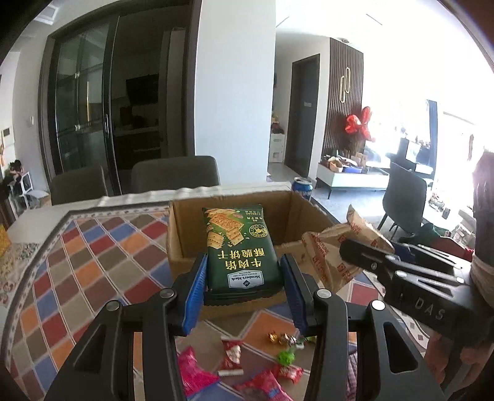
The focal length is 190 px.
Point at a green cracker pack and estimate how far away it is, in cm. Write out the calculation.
Pixel: (239, 246)
Endpoints: (207, 257), (275, 252)
Size in pixels = sqrt((275 - 207)^2 + (257 - 252)^2) = 68 px
Physical size ≈ 4.3 cm
Depth = focal length * physical size / size in pixels = 190 * 4.3 / 68 = 12.0 cm
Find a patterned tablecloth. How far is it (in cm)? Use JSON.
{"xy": [93, 262], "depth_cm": 33.8}
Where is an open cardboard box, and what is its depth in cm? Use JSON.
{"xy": [185, 228], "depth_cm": 33.1}
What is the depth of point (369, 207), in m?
2.217
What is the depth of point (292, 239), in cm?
38.2
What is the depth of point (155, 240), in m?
0.440
